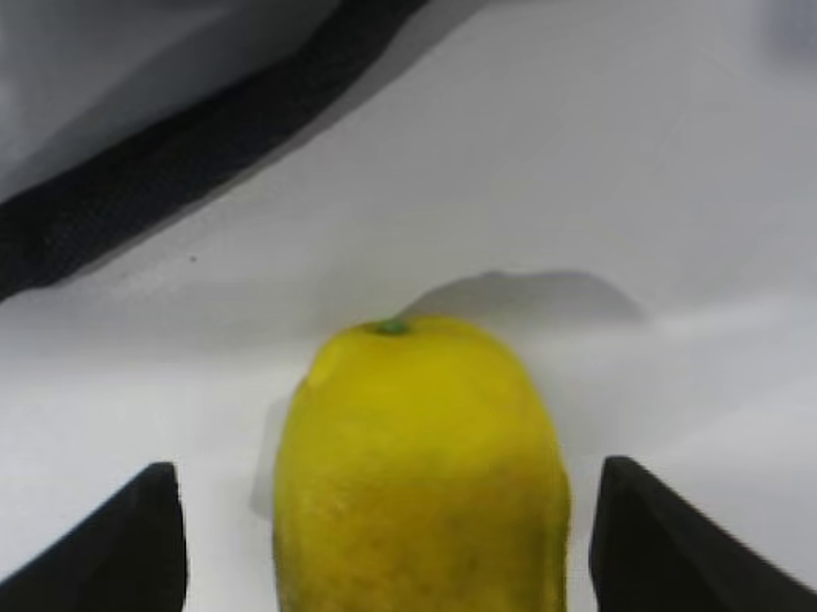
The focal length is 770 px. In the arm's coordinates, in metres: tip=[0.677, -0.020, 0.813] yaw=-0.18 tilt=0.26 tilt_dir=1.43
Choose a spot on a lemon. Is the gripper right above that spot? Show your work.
Lemon: pixel (420, 529)
Where the gripper would land: (384, 512)
Error right in the image ~ 0.006 m
Error up in the image ~ 0.001 m
Image right, in the arm's axes = (cos(yaw), sin(yaw)) = (cos(-0.18), sin(-0.18)) = (0.984, -0.179)
Image up, in the arm's axes = (-sin(yaw), cos(yaw)) = (0.179, 0.984)
Move = error right * image right + error up * image up = 0.006 * (0.984, -0.179) + 0.001 * (0.179, 0.984) = (0.006, 0.000) m
Target = tip + move = (0.677, -0.020) + (0.006, 0.000) = (0.683, -0.020) m
Distance to move = sqrt(0.006**2 + 0.000**2) = 0.006 m
Lined up (within 0.02 m)? 0.006 < 0.02, so yes
